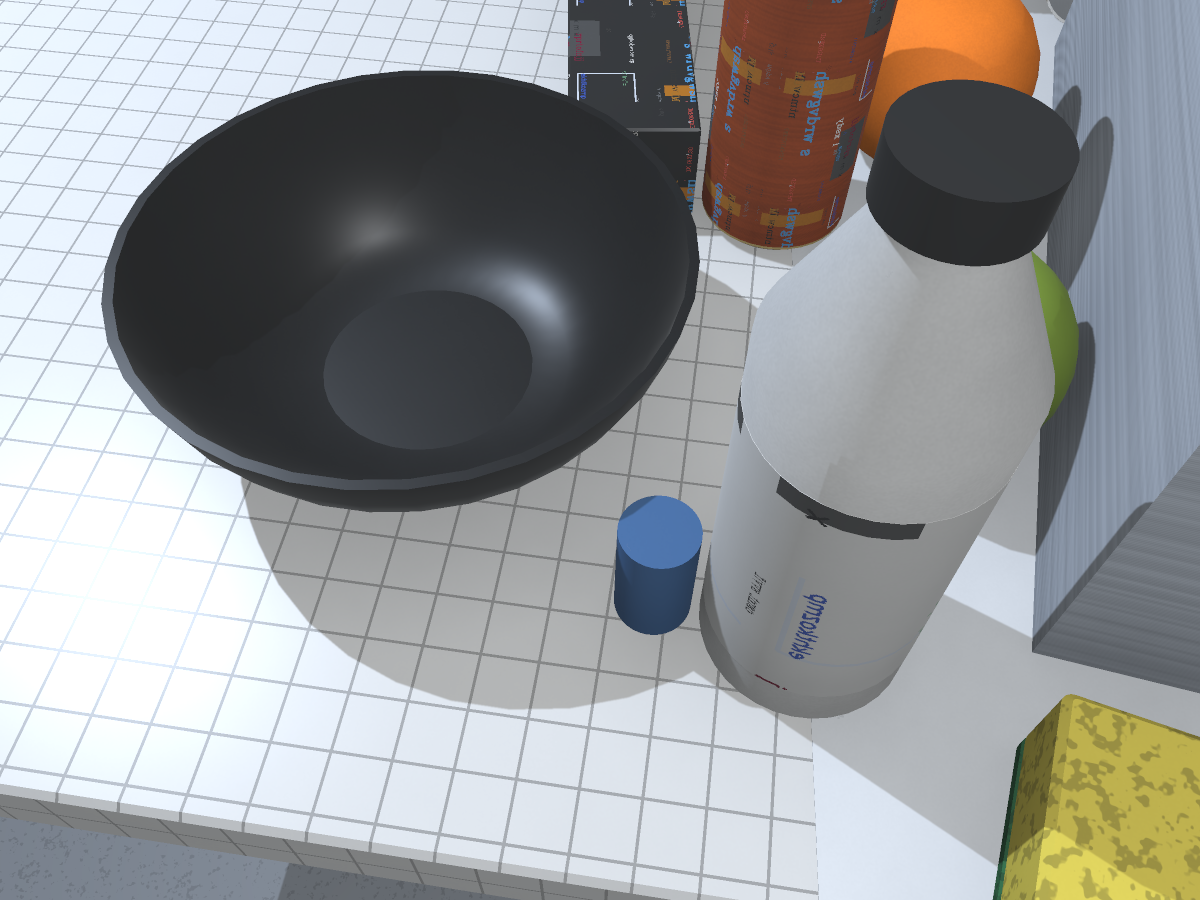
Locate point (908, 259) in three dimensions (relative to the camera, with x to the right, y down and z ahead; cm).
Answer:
(5.0, -3.1, 17.2)

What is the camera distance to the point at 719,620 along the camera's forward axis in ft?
0.895

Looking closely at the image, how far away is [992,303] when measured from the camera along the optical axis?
0.174 metres

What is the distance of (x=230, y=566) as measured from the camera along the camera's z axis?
30.7 cm

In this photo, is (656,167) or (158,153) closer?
(656,167)

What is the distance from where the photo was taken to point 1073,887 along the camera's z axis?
0.735ft

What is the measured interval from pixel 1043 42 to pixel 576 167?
24.8 cm

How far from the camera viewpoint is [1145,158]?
29.4 centimetres

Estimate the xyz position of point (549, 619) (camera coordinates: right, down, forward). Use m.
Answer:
(-0.014, 0.048, 0.299)

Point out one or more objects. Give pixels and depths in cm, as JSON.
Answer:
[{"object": "cylinder", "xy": [656, 564], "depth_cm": 26.6}]

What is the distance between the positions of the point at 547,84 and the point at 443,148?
97mm

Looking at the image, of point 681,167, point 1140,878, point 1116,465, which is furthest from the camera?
point 681,167

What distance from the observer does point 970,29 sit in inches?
14.09

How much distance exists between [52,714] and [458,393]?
0.482ft

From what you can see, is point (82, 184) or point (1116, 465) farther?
point (82, 184)

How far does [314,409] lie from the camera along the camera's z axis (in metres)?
0.335

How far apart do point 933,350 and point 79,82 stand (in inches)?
15.91

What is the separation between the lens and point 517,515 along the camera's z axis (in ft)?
1.046
